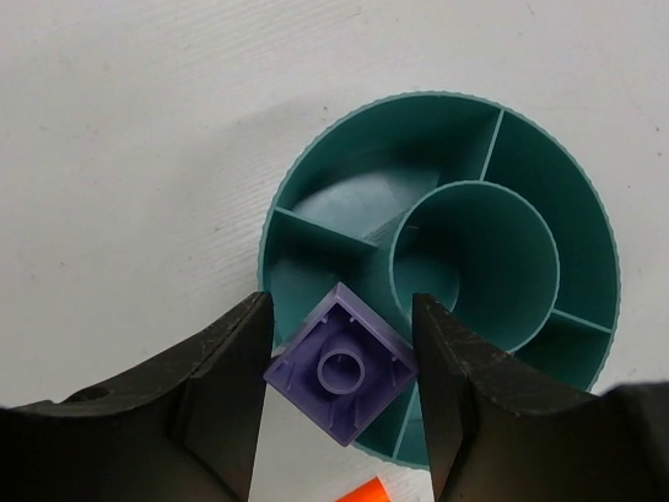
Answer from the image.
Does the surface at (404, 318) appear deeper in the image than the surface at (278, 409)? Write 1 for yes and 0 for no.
0
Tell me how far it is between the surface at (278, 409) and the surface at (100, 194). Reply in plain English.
About 15.1cm.
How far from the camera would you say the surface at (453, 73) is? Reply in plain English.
Around 29.9cm.
